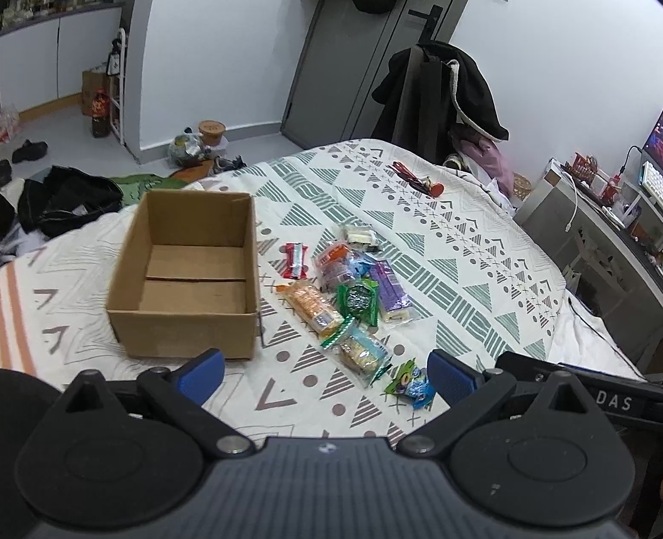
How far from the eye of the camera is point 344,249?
17.82 inches

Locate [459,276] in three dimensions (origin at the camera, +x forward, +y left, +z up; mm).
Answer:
(543, -233, -12)

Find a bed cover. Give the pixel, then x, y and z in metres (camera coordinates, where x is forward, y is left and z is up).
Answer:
(458, 256), at (0.591, -0.250, 0.027)

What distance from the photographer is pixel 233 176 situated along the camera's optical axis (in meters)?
0.56

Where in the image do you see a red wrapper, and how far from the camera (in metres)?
(296, 264), 0.440 metres

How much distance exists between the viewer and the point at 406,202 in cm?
68.2

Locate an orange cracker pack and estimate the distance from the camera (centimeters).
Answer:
(315, 307), 38.7 centimeters

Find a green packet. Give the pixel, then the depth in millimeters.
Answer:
[358, 300], 397 millimeters

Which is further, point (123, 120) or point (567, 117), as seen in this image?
point (123, 120)

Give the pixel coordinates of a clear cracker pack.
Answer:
(364, 354)

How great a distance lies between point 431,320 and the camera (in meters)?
0.45

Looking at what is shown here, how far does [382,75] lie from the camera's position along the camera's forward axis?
4.098 ft

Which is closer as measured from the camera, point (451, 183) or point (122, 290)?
point (122, 290)

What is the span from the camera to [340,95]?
143.5 cm

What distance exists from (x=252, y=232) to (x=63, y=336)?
0.866 feet

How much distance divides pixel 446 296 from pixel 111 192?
1.06m

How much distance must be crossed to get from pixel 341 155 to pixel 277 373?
572 millimetres

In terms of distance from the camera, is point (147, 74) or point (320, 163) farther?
point (147, 74)

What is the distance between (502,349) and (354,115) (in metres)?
1.33

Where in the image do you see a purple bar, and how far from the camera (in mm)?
[392,288], 439 mm

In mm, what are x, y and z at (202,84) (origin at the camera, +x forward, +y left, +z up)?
(1181, 581, 847)

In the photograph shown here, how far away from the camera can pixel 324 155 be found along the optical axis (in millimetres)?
715

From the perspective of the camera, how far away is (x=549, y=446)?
1.91 inches
